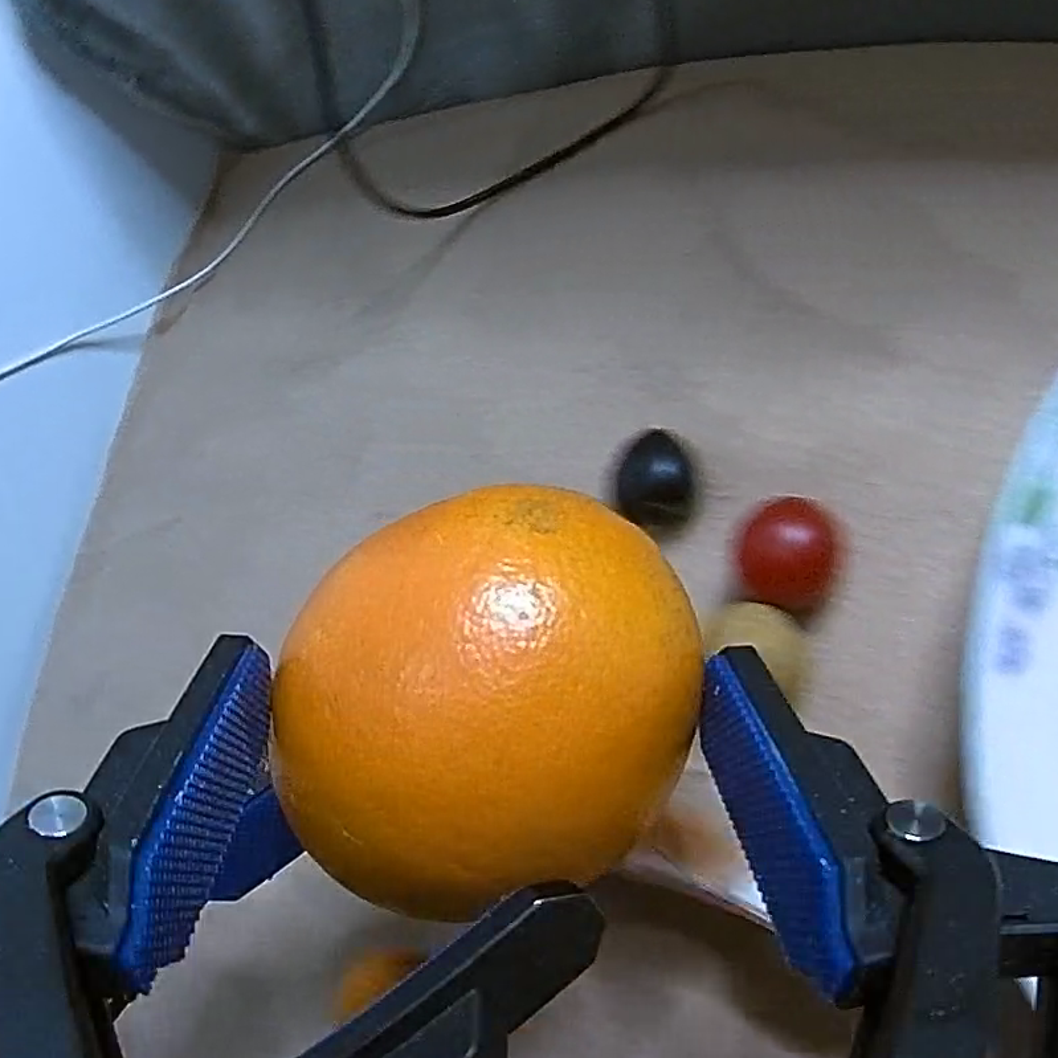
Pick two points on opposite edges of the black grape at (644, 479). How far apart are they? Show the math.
Real span: about 2.1 cm
Endpoints: (613, 477), (696, 484)
Span in the image = sqrt((696 - 613)^2 + (484 - 477)^2) = 83 px
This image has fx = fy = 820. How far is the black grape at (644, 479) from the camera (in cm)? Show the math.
Distance = focal length * real span / span in the image = 820 * 2.1 / 83 = 20.7 cm
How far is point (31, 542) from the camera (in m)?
0.372
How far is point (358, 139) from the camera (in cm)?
36.6
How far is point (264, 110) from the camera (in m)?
0.376
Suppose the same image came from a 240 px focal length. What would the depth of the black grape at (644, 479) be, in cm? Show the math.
Distance = focal length * real span / span in the image = 240 * 2.1 / 83 = 6.1 cm
